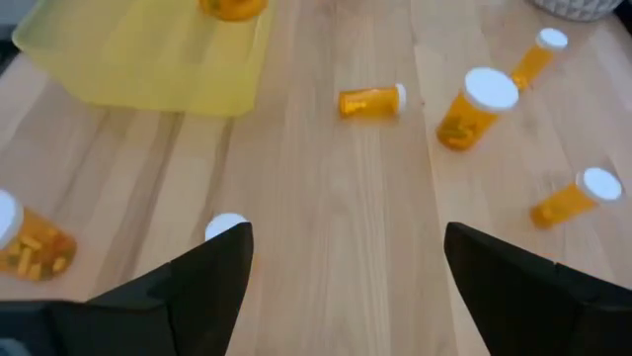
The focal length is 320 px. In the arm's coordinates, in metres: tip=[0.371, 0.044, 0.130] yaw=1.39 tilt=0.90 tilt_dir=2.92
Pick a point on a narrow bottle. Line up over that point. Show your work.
Narrow bottle: pixel (551, 41)
Spot straight below the gripper: (322, 306)
Error right in the picture ≈ 0.217 m
Error up in the picture ≈ 0.231 m
Picture right, in the arm's axes = (cos(yaw), sin(yaw)) = (cos(1.39), sin(1.39)) = (0.180, 0.984)
Picture up, in the arm's axes = (-sin(yaw), cos(yaw)) = (-0.984, 0.180)
Move = error right · picture right + error up · picture up = 0.217 · (0.180, 0.984) + 0.231 · (-0.984, 0.180) = (-0.188, 0.255) m
New position = tip + move = (0.371, 0.044) + (-0.188, 0.255) = (0.183, 0.299) m
Distance to move = √((-0.188)² + 0.255²) = 0.317 m
Already lined up (within 0.02 m)? 0.317 ≥ 0.02, so no
